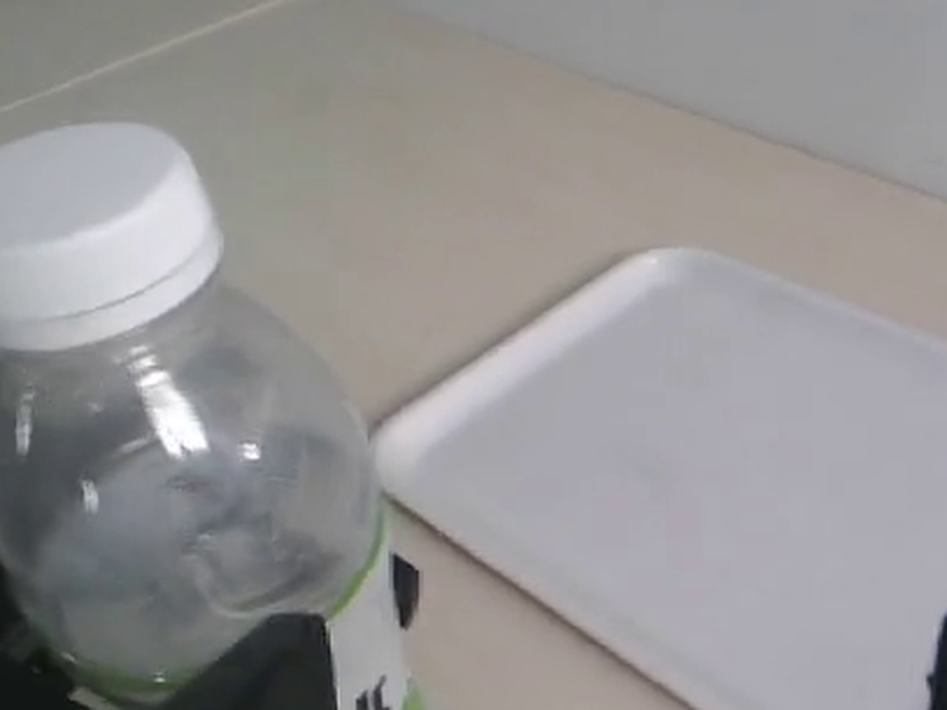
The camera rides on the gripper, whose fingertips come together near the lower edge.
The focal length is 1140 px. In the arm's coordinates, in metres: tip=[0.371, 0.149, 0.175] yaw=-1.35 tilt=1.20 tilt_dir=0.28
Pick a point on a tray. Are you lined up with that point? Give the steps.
Tray: at (738, 473)
Going straight down, the gripper lands: below the image
Gap right in the image ≈ 0.015 m
Gap up in the image ≈ 0.233 m
Image right, in the arm's axes = (cos(yaw), sin(yaw)) = (cos(-1.35), sin(-1.35)) = (0.219, -0.976)
Image up, in the arm's axes = (-sin(yaw), cos(yaw)) = (0.976, 0.219)
Move = gap right × image right + gap up × image up = 0.015 × (0.219, -0.976) + 0.233 × (0.976, 0.219) = (0.231, 0.036) m
New position = tip + move = (0.371, 0.149) + (0.231, 0.036) = (0.602, 0.185) m
Length of the move = √(0.231² + 0.036²) = 0.234 m
Lined up (within 0.02 m)? 0.234 ≥ 0.02, so no
